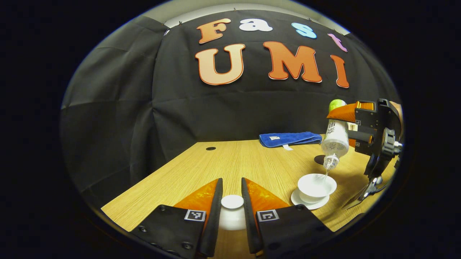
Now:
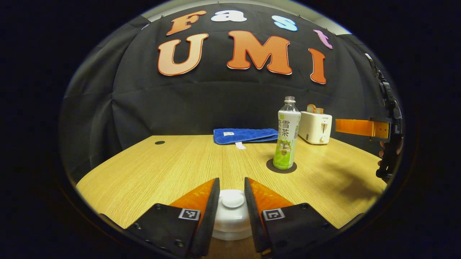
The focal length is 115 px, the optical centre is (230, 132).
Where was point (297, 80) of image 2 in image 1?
[326, 86]
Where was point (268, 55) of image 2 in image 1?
[301, 65]
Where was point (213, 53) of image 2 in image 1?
[252, 63]
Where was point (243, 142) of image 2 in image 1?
[289, 144]
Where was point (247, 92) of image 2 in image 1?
[288, 100]
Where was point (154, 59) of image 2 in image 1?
[193, 68]
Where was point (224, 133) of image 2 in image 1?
[270, 138]
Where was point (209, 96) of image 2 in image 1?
[255, 104]
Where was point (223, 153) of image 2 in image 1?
[276, 154]
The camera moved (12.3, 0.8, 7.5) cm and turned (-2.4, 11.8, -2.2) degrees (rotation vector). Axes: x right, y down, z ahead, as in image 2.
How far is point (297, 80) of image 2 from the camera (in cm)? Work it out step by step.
Match in image 1: (326, 86)
Lens distortion: too large to triangulate
Estimated depth ≈ 48.4 cm
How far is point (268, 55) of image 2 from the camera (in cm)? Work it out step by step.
Match in image 1: (301, 65)
Lens distortion: too large to triangulate
Estimated depth ≈ 44.9 cm
